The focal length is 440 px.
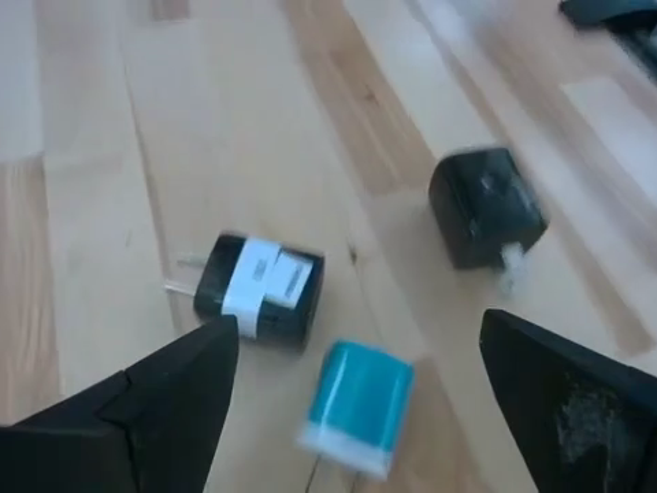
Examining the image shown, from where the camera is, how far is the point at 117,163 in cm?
20.7

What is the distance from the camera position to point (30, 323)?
0.557 feet

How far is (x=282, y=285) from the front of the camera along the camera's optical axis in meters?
0.146

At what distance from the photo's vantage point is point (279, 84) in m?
0.236

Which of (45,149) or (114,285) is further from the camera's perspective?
(45,149)

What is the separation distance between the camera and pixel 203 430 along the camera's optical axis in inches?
3.24

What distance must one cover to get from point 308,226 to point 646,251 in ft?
0.491

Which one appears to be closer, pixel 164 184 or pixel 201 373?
pixel 201 373

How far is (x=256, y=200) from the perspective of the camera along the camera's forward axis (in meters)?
0.201

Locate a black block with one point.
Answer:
[485,206]

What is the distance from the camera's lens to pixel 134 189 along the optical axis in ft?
0.659

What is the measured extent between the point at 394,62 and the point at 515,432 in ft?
0.689

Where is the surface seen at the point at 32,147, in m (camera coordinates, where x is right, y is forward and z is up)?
(-0.142, 0.210, 0.048)

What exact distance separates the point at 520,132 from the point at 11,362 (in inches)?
9.73

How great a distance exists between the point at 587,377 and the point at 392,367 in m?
0.074

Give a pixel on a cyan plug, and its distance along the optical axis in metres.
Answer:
[355, 401], 0.133 metres

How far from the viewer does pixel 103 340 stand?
168 mm

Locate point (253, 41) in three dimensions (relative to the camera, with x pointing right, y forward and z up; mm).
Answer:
(-42, 251, 116)

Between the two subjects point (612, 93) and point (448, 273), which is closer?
point (448, 273)
